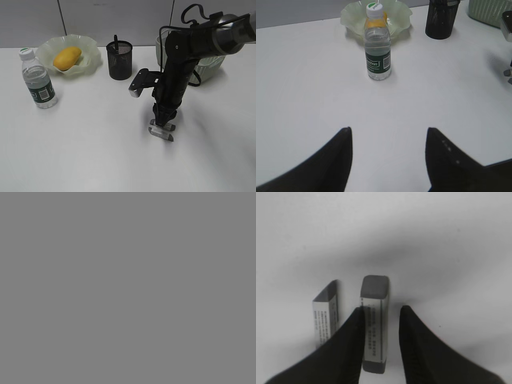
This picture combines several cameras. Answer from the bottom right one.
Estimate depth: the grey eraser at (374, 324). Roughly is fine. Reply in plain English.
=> Estimated at 12 cm.
